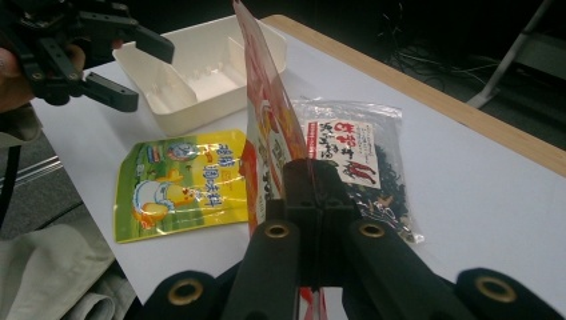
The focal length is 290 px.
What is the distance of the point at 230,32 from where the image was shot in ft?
1.70

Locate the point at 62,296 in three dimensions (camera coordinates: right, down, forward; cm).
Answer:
(-22.0, 13.7, 28.7)

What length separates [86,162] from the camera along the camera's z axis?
1.299 feet

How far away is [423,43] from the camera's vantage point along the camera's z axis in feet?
6.44

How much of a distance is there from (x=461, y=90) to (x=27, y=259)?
1.98 m

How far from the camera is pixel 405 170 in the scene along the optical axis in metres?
0.40

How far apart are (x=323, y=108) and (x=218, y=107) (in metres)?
0.16

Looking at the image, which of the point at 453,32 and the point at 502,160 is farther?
the point at 453,32

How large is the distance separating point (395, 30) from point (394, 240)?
6.802ft

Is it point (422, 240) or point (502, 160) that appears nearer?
point (422, 240)

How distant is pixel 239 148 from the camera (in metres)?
0.40

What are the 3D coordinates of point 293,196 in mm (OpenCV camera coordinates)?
(3, 11, 85)

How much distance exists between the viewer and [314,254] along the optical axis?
0.08 meters

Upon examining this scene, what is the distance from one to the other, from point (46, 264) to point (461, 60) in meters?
2.14

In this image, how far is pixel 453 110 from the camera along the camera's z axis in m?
0.53

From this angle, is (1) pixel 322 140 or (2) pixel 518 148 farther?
(2) pixel 518 148

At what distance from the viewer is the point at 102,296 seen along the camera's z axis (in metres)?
0.30

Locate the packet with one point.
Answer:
(267, 120)
